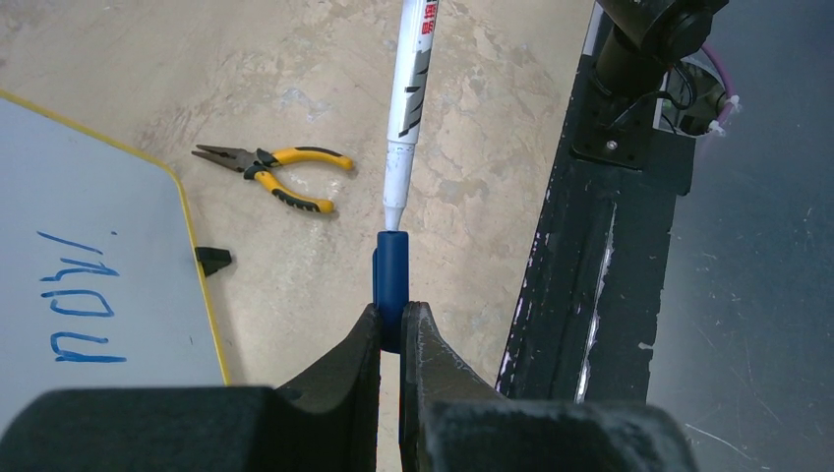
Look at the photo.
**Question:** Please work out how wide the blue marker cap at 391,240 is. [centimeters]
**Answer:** Approximately 1.2 cm.

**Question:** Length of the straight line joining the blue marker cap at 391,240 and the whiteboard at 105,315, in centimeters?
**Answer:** Estimated: 22.9 cm.

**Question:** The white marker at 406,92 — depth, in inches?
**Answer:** Looks like 4.9 in.

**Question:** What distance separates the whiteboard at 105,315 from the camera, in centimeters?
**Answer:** Estimated at 26.3 cm.

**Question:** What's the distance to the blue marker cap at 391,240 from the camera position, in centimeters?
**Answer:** That's 14.3 cm.

